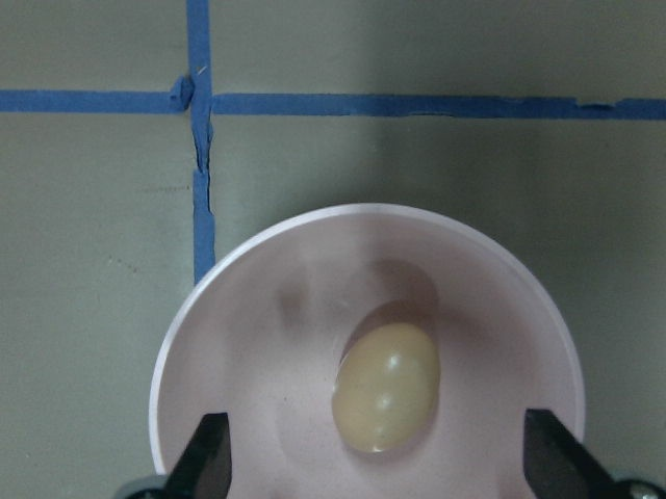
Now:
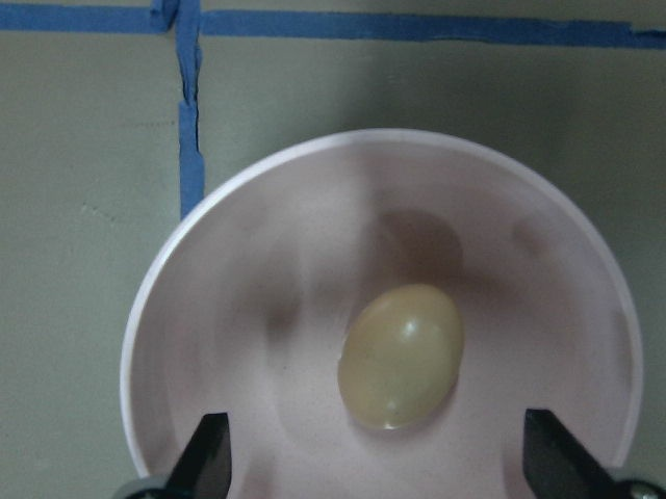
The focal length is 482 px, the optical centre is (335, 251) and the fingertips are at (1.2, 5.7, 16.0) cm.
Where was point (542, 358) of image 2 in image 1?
[507, 387]
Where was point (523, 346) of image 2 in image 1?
[491, 378]
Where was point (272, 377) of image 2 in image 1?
[274, 408]
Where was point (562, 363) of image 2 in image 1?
[523, 391]
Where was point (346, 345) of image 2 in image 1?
[338, 378]
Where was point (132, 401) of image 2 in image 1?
[159, 428]
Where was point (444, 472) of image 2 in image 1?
[428, 491]
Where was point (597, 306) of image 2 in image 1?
[546, 341]
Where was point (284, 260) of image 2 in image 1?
[285, 304]
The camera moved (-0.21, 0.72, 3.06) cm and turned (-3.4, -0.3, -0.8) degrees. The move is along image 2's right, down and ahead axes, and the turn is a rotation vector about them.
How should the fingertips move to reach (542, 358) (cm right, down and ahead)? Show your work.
Same point in image 1: (507, 387)
Lens distortion: small
Without the rotation = (507, 387) rotated by (3.4, 0.3, 0.8) degrees = (506, 359)
Disparity in x = 506 - 542 = -36 px
Pixels from centre = 506 - 335 = 171 px
Depth = (focal length * move right - pixels from centre * move ahead) / disparity = (482 * (-0.21) - 171 * 3.06) / (-36) = (-101.22 - 523.26) / (-36) = -624.48 / (-36) = 17.3 cm
Right of the camera = (x - centre x) * depth / focal length = (542 - 335) * 17.3 / 482 = 7.4 cm
Down from the camera = (y - centre y) * depth / focal length = (358 - 251) * 17.3 / 482 = 3.8 cm
Offset = (right, down, depth) - fingertips = (7.4, 3.8, 17.3) - (1.2, 5.7, 16.0) = (6.2, -1.9, 1.3) cm
Between the fingers? no
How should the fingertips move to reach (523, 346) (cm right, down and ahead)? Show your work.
Same point in image 1: (491, 378)
Lens distortion: small
Without the rotation = (491, 378) rotated by (3.4, 0.3, 0.8) degrees = (490, 350)
Disparity in x = 490 - 523 = -33 px
Pixels from centre = 490 - 335 = 155 px
Depth = (focal length * move right - pixels from centre * move ahead) / disparity = (482 * (-0.21) - 155 * 3.06) / (-33) = (-101.22 - 474.3) / (-33) = -575.52 / (-33) = 17.4 cm
Right of the camera = (x - centre x) * depth / focal length = (523 - 335) * 17.4 / 482 = 6.8 cm
Down from the camera = (y - centre y) * depth / focal length = (346 - 251) * 17.4 / 482 = 3.4 cm
Offset = (right, down, depth) - fingertips = (6.8, 3.4, 17.4) - (1.2, 5.7, 16.0) = (5.6, -2.3, 1.4) cm
Between the fingers? no
